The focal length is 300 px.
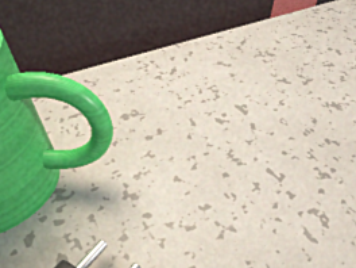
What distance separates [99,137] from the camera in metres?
0.14

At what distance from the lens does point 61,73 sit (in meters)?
0.61

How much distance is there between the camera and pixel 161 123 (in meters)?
0.21

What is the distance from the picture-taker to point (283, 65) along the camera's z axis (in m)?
0.26

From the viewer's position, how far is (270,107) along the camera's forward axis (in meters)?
0.22

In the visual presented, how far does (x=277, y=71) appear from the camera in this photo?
254 millimetres

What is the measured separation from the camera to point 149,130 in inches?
7.91
